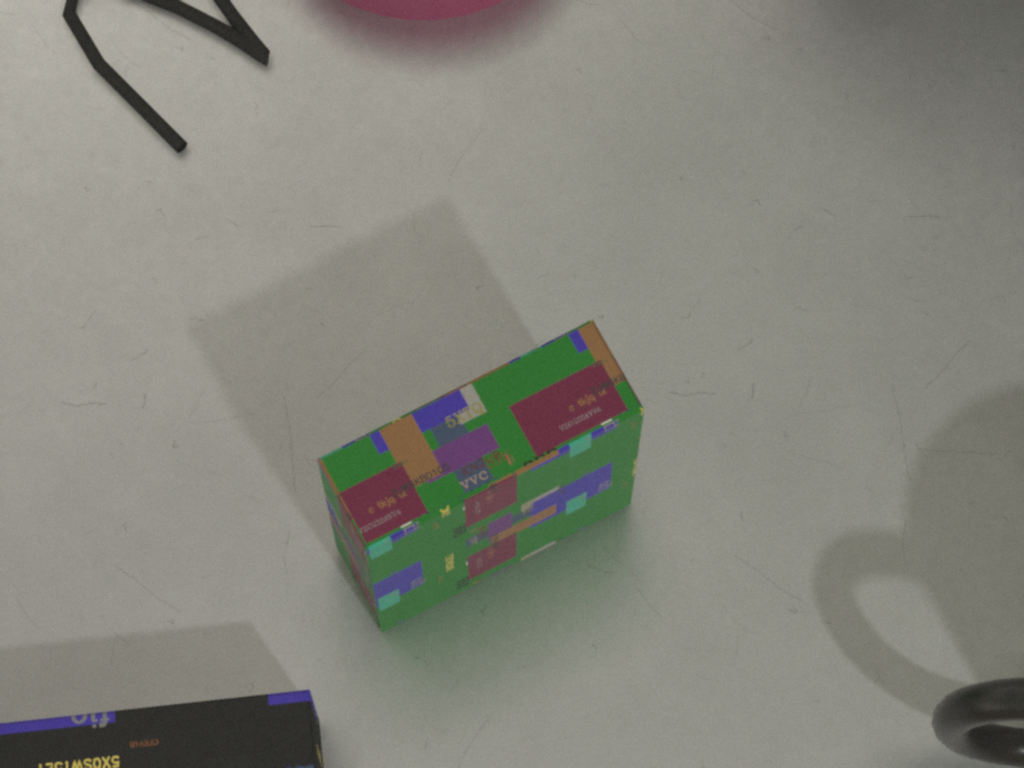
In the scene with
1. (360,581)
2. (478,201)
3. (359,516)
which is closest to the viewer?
(359,516)

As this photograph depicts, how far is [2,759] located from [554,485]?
0.492 ft

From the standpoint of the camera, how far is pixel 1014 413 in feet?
2.665

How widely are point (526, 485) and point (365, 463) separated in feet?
0.133

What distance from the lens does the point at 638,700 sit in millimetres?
789

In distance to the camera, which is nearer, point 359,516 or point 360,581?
point 359,516

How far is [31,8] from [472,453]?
21.6 cm

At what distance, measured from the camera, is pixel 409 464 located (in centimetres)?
71.7

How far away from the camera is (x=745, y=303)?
82.1 centimetres

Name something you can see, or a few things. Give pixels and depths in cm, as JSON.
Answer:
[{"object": "box", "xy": [484, 475], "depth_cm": 71.6}]

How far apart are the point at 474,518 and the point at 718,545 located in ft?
0.305

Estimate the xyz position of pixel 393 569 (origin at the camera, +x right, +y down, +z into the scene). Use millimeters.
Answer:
(-29, 45, 739)

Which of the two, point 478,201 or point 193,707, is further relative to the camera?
point 478,201

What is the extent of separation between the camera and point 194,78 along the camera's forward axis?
84.1 centimetres

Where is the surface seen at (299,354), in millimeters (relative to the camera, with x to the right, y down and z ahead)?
(-57, -8, 817)

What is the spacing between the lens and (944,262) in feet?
2.706

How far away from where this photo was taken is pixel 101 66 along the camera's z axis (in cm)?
83.8

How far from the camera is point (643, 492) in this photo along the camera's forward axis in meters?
0.806
